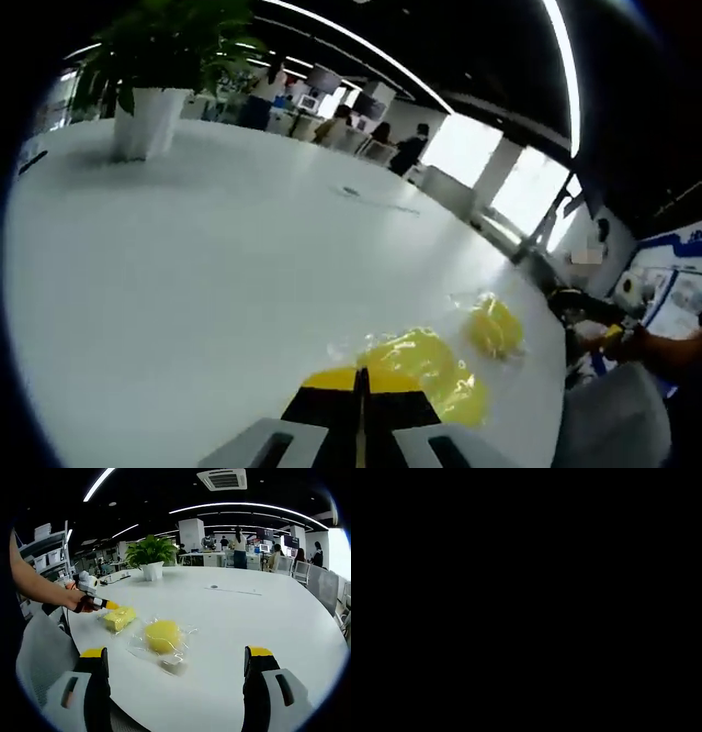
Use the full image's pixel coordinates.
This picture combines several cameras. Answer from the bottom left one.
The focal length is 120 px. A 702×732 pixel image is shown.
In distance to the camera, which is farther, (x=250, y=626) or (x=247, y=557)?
(x=247, y=557)

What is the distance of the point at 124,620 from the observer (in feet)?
1.087

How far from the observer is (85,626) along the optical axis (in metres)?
0.349

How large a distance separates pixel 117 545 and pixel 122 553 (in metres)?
0.618

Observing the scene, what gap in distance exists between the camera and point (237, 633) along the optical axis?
0.256 m

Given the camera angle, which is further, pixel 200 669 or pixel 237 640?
pixel 237 640

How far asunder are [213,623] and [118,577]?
3.705 feet

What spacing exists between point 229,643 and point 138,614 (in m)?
0.317

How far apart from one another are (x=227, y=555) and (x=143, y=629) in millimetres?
3153

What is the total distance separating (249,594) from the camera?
1.471ft

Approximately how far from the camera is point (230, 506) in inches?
119.21

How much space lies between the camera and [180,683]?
0.163 metres

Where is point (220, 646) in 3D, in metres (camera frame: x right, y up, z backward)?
(0.098, -0.109, -0.230)

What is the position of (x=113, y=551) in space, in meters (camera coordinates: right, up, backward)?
(-3.473, 2.574, -5.315)

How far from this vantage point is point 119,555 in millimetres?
5306

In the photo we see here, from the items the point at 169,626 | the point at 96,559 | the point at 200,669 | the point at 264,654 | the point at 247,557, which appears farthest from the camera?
the point at 96,559

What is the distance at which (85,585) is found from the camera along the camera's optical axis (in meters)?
0.318
